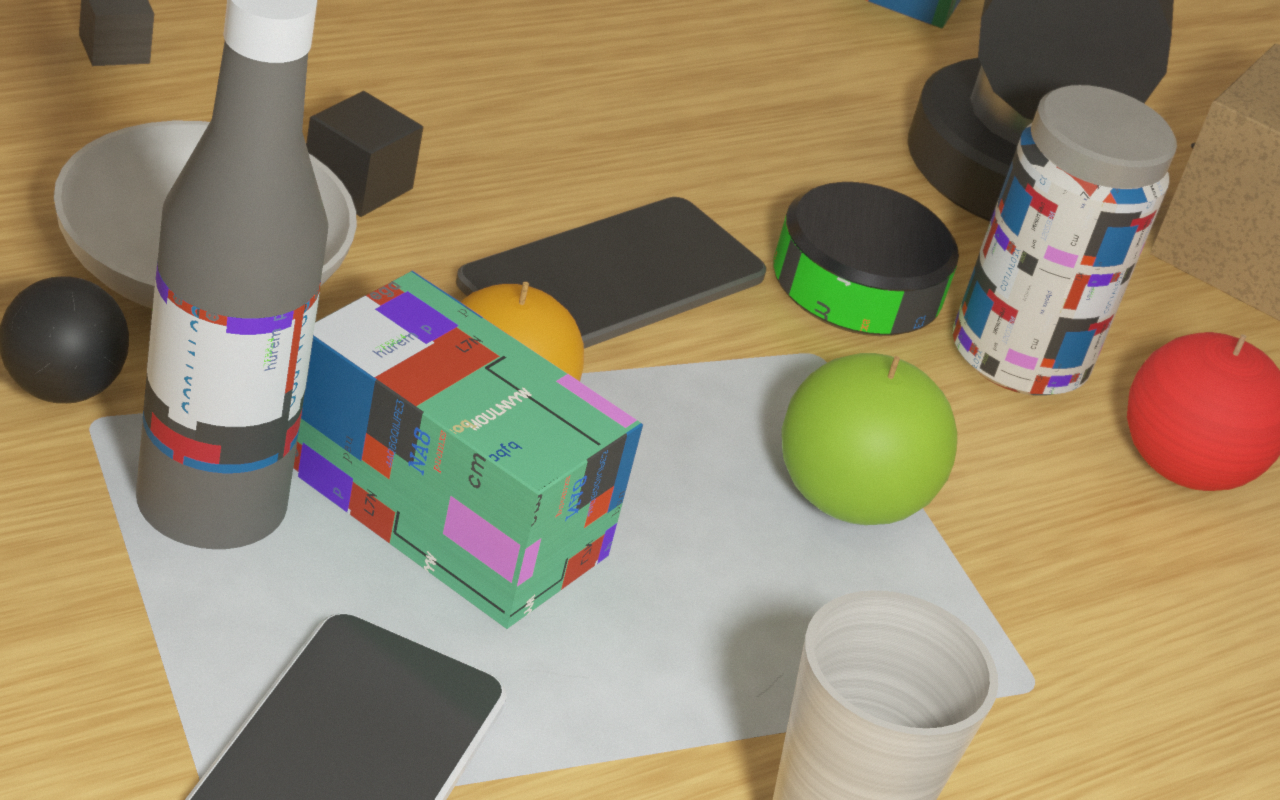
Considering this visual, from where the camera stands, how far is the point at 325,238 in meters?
0.868

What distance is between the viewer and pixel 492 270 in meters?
1.095

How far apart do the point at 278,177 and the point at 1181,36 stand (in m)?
0.759

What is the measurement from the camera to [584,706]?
2.972 feet

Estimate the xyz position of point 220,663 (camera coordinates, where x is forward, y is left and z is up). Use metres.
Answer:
(0.885, 0.156, -0.098)

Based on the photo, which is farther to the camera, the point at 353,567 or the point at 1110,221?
the point at 1110,221

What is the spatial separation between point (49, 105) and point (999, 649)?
51.9 cm

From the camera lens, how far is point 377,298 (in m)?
0.955

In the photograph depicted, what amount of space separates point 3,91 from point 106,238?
132 millimetres

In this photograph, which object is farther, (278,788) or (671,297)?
(671,297)

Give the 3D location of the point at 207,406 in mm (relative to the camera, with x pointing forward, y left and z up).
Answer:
(885, 160, -2)

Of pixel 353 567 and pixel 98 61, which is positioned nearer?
pixel 353 567

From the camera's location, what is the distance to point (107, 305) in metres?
0.959

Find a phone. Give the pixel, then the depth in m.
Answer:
(626, 268), 1.118 m

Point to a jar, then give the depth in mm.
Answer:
(1064, 239), 1058 mm

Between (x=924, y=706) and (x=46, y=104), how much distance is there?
1.782 feet

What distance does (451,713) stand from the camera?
0.878 m

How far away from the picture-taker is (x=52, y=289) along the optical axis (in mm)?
952

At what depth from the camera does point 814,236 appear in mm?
1122
